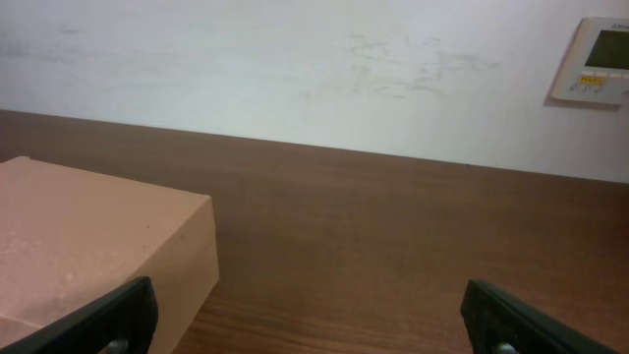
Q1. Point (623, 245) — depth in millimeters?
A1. 416 mm.

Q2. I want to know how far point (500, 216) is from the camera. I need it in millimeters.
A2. 454 mm.

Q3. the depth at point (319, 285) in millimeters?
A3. 319 mm.

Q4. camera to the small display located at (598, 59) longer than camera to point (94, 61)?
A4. No.

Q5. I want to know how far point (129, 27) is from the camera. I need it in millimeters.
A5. 572 mm.

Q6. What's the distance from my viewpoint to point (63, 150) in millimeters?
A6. 535 mm.

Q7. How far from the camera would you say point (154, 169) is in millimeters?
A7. 502 mm.

